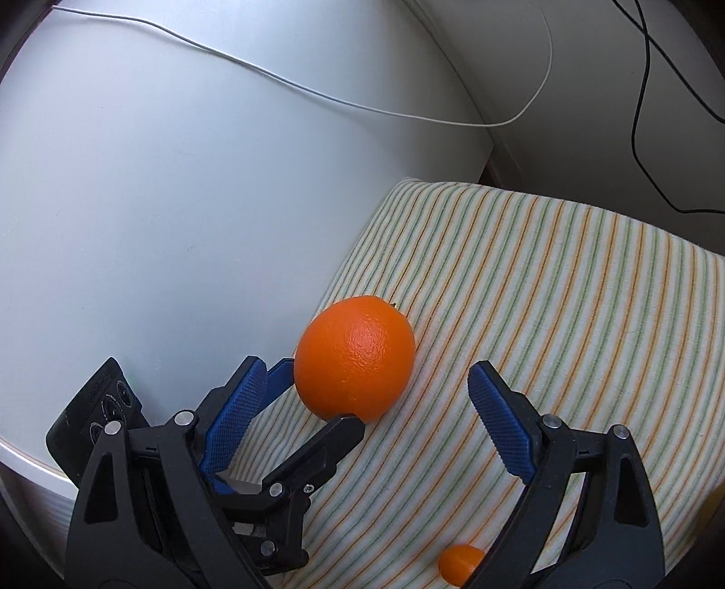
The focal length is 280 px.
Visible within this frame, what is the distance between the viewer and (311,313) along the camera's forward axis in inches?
9.04

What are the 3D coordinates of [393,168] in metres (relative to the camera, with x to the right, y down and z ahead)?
(0.026, -0.107, 0.237)

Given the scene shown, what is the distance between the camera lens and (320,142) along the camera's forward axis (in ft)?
0.621

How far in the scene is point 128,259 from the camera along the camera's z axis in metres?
0.127

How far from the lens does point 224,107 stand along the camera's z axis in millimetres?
137

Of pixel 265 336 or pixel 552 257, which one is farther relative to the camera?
pixel 265 336

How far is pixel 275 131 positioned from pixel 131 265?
0.432ft

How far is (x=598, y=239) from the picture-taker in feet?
0.350

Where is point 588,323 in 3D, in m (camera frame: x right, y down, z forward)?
(0.105, 0.017, 0.098)

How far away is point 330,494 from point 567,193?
1.544 ft

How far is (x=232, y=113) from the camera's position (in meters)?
0.143

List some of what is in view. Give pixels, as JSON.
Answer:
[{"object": "smaller orange fruit", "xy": [460, 562]}]

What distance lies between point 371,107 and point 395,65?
0.061 meters

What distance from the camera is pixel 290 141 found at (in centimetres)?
17.5

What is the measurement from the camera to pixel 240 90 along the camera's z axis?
13.9cm

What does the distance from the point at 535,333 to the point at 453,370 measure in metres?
0.047

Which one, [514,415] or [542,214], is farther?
[542,214]

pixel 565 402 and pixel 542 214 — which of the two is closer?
pixel 565 402
